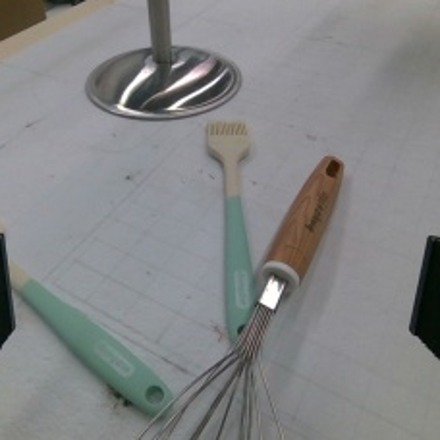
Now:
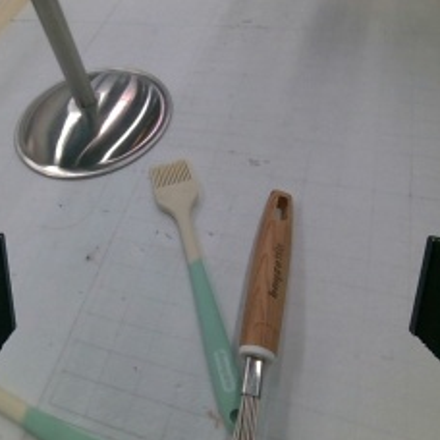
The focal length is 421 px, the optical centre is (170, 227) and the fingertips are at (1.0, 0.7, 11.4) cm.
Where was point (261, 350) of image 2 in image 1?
[287, 268]
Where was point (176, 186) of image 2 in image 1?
[230, 136]
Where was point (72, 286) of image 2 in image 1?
[105, 196]
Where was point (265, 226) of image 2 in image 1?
[312, 179]
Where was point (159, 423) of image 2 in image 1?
[159, 324]
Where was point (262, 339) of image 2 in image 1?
[290, 260]
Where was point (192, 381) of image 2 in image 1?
[203, 296]
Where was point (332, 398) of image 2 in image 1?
[352, 341]
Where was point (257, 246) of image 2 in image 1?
[301, 191]
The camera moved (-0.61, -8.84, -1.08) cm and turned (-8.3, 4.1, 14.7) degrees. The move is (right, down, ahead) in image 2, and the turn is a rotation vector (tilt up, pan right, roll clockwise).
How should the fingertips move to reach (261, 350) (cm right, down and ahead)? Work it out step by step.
Match in image 1: (287, 268)
Lens distortion: small
Corrected for the turn = (287, 268) rotated by (8.3, -4.1, -14.7) degrees = (254, 181)
Disparity in y = 181 - 350 = -169 px
Pixels from centre = 181 - 227 = -46 px
Depth = (focal length × move down - pixels from centre × move ahead) / disparity = (421 × (-8.84) - (-46) × (-1.08)) / (-169) = (-3721.64 - 49.68) / (-169) = -3771.32 / (-169) = 22.3 cm
Right of the camera = (x - centre x) × depth / focal length = (261 - 170) × 22.3 / 421 = 4.8 cm
Down from the camera = (y - centre y) × depth / focal length = (350 - 227) × 22.3 / 421 = 6.5 cm
Offset = (right, down, depth) - fingertips = (4.8, 6.5, 22.3) - (1.0, 0.7, 11.4) = (3.8, 5.8, 10.9) cm
Between the fingers? no
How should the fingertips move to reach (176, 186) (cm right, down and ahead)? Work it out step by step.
Match in image 1: (230, 136)
Lens distortion: small
Corrected for the turn = (230, 136) rotated by (8.3, -4.1, -14.7) degrees = (168, 62)
Disparity in y = 62 - 186 = -124 px
Pixels from centre = 62 - 227 = -165 px
Depth = (focal length × move down - pixels from centre × move ahead) / disparity = (421 × (-8.84) - (-165) × (-1.08)) / (-124) = (-3721.64 - 178.2) / (-124) = -3899.84 / (-124) = 31.5 cm
Right of the camera = (x - centre x) × depth / focal length = (176 - 170) × 31.5 / 421 = 0.4 cm
Down from the camera = (y - centre y) × depth / focal length = (186 - 227) × 31.5 / 421 = -3.1 cm
Offset = (right, down, depth) - fingertips = (0.4, -3.1, 31.5) - (1.0, 0.7, 11.4) = (-0.6, -3.8, 20.1) cm
Between the fingers? no
